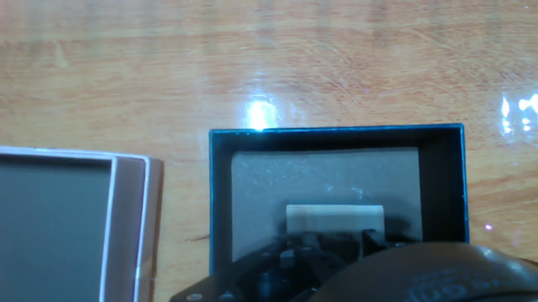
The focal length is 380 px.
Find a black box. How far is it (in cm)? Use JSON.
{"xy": [389, 166], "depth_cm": 28.7}
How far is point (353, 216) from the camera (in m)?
0.22
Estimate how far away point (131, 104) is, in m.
0.30
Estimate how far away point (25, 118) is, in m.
0.30
